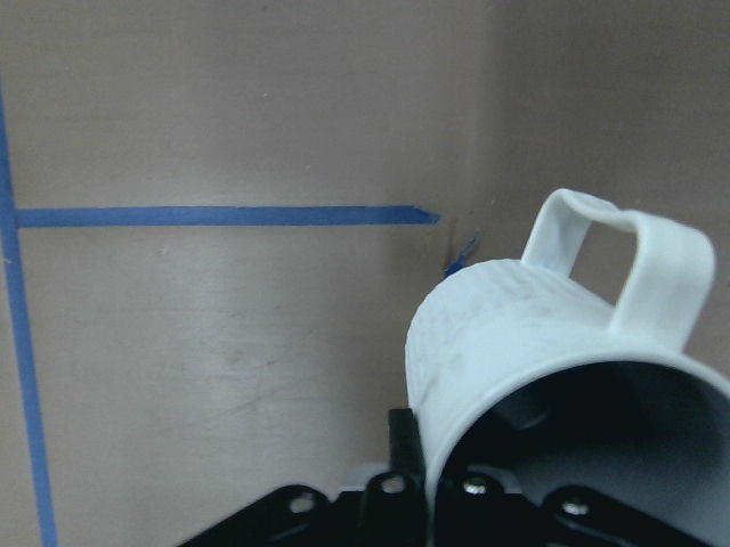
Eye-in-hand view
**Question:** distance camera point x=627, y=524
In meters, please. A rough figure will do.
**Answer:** approximately 0.10 m

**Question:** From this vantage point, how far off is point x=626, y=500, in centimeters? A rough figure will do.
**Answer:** approximately 16 cm

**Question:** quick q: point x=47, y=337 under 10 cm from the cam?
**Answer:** no

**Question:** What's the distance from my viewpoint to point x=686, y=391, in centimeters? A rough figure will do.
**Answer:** approximately 15 cm

